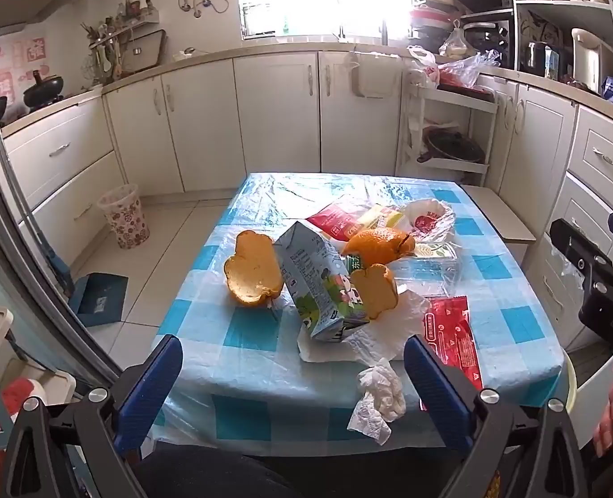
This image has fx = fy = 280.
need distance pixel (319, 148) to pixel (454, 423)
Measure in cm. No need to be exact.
~128 centimetres.
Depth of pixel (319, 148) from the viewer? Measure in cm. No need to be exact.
~123 centimetres.
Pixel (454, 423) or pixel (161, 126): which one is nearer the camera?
Pixel (454, 423).
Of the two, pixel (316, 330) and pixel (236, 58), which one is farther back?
Pixel (236, 58).
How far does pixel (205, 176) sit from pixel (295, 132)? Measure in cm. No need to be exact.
~52 centimetres.
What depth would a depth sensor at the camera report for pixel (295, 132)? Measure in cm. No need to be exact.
~119 centimetres.
